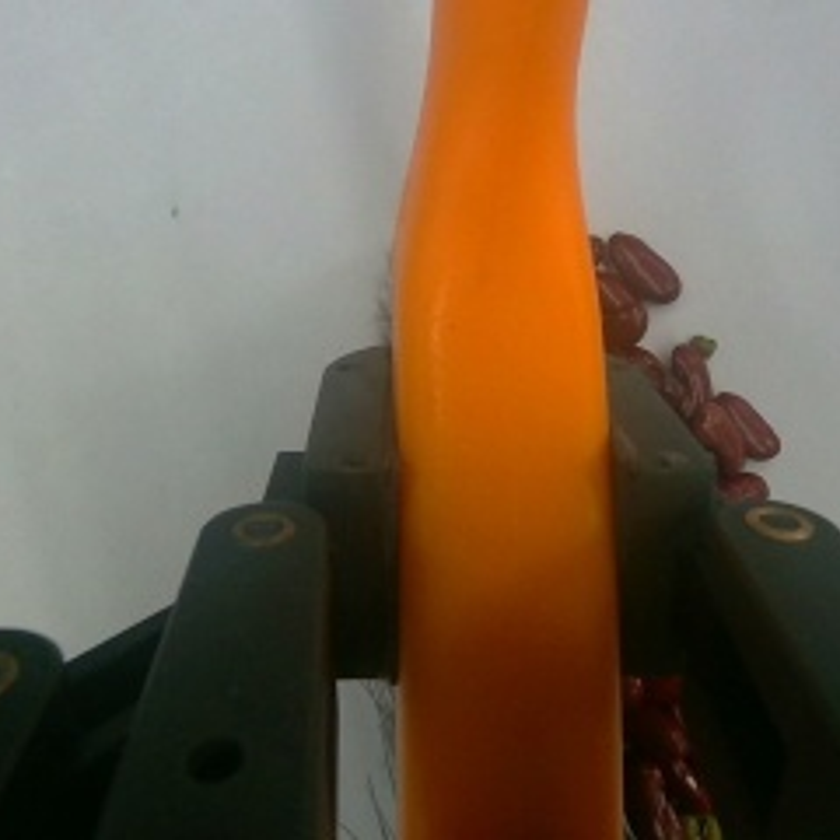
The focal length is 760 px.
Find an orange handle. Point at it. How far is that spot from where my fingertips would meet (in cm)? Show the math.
Where the fingertips would meet: pixel (478, 463), depth ≈ 11.2 cm
Orange handle: pixel (509, 677), depth ≈ 7.7 cm
Forward = object depth - fingertip depth = 7.7 - 11.2 = -3.5 cm
Right of the fingertips ≈ 0.0 cm
Down from the fingertips ≈ 2.0 cm
Distance = √(forward² + right² + down²) = √((-3.5)² + 0.0² + 2.0²) = 4.0 cm
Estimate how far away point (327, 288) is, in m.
0.153
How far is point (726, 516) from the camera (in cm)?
7.4
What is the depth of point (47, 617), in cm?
15.3
